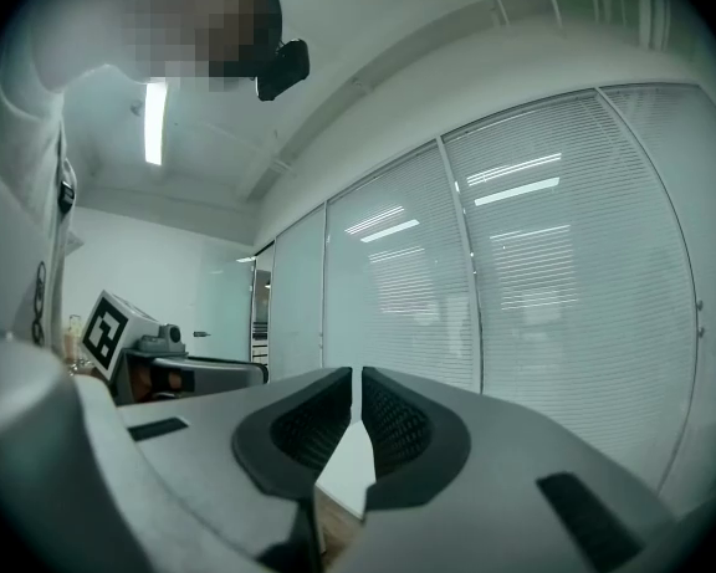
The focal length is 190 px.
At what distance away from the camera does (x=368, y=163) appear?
1281 mm

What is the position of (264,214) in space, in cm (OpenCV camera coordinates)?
(-159.5, -120.9, 287.5)

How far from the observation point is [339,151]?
1572 millimetres

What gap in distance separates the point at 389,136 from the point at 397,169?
33.5cm

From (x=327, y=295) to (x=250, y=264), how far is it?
2217mm

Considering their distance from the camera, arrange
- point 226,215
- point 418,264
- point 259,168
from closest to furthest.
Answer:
point 418,264 → point 259,168 → point 226,215

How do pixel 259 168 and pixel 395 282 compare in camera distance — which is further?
pixel 259 168

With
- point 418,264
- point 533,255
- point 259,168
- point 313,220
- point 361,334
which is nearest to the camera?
point 533,255

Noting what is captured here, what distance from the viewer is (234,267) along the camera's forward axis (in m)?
2.738

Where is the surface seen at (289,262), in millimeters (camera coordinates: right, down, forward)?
(-743, -252, 1949)

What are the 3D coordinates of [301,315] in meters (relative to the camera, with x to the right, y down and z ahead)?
(-0.509, 0.259, 1.649)

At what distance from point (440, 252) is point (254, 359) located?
3074mm

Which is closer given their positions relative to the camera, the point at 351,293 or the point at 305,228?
the point at 351,293

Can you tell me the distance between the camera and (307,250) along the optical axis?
1717mm

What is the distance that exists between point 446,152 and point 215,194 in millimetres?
3589

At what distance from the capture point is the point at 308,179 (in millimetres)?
1915

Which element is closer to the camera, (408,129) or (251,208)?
(408,129)

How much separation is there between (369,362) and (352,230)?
0.921 meters

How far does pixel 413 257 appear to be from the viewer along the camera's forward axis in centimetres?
99.7

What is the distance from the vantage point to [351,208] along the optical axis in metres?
1.400

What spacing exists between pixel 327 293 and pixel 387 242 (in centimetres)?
61.3

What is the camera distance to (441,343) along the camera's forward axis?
842 millimetres

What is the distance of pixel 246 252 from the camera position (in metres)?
2.902
